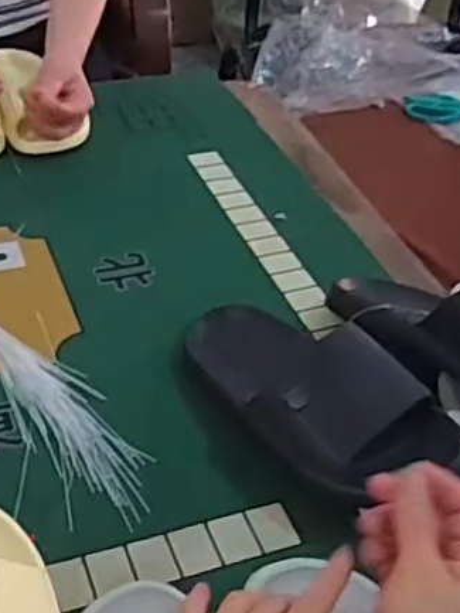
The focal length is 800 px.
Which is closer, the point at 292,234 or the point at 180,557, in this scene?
the point at 180,557

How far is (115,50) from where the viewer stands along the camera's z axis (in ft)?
4.543

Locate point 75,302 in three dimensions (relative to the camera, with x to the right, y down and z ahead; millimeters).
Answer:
(-152, -3, 779)

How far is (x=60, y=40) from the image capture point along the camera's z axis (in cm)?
103.8

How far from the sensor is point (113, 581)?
1.748ft

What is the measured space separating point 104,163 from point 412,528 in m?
0.670

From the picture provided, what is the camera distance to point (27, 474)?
0.597m

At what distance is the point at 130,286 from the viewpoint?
79.8 cm

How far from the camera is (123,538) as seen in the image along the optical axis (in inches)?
22.20

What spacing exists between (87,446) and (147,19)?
37.13 inches

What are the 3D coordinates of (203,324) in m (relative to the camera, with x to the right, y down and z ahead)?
(-0.024, 0.017, 0.685)

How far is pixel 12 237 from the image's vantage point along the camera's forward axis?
84.3 cm

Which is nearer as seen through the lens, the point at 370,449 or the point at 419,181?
the point at 370,449

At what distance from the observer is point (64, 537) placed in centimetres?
56.0

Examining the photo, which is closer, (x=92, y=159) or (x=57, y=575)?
(x=57, y=575)

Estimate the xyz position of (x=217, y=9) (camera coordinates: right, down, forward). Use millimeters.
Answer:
(-47, -919, 2617)

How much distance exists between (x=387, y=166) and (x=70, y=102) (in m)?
0.412

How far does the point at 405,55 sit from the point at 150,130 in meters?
0.398

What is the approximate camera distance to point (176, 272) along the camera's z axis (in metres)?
0.816

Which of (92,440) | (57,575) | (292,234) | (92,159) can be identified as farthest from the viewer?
(92,159)

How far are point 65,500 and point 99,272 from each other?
29.1 cm

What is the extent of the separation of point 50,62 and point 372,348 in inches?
24.57

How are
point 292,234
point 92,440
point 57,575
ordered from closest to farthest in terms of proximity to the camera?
point 57,575
point 92,440
point 292,234
